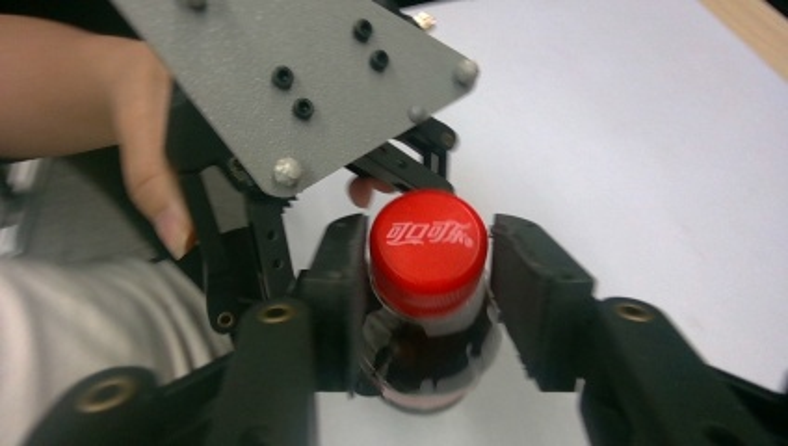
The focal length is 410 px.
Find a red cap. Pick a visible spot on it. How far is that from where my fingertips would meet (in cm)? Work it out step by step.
Where the fingertips would meet: at (425, 246), depth ≈ 11.2 cm
Red cap: at (428, 249), depth ≈ 8.9 cm
Ahead = object depth - fingertip depth = 8.9 - 11.2 = -2.3 cm
Right of the fingertips ≈ -0.1 cm
Down from the fingertips ≈ -0.1 cm
Straight-line distance = √(ahead² + right² + down²) = √((-2.3)² + (-0.1)² + (-0.1)²) = 2.3 cm
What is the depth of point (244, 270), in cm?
13.5
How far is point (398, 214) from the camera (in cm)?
9.1
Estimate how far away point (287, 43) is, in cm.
8.3
